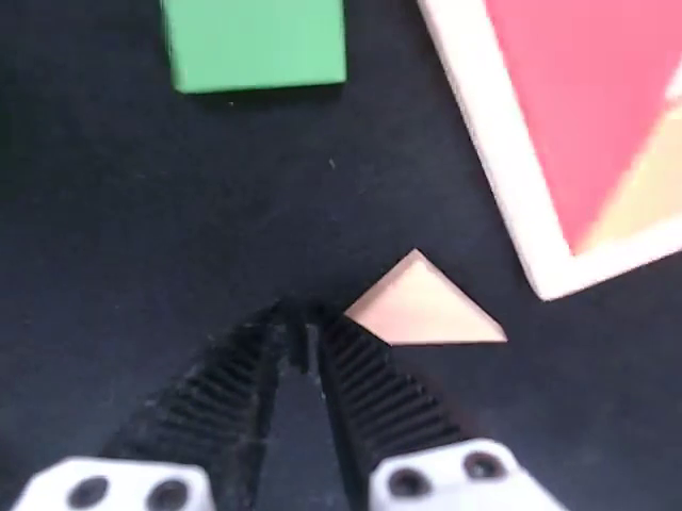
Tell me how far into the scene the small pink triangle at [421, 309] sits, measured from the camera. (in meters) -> Roughly 0.130m from the viewpoint.
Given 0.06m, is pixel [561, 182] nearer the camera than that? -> no
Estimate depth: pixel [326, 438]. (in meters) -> I'd estimate 0.154m.
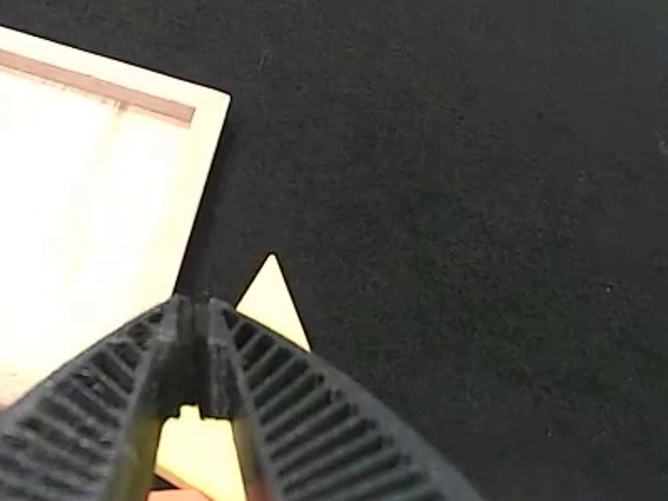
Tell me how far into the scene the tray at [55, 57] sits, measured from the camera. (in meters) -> Roughly 0.228m from the viewpoint.
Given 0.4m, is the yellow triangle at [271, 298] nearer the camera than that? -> yes
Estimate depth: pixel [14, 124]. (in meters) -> I'd estimate 0.216m.
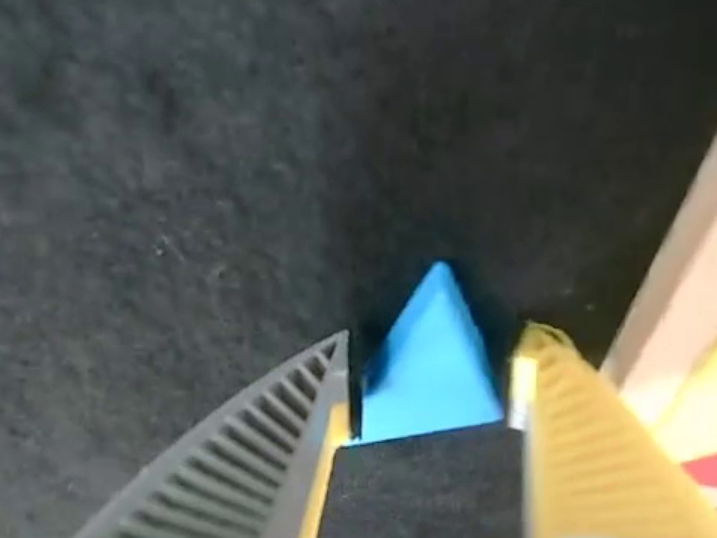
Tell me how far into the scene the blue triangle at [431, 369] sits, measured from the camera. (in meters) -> Roughly 0.108m from the viewpoint.
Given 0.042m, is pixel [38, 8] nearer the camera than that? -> no
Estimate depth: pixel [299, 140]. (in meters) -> I'd estimate 0.091m.
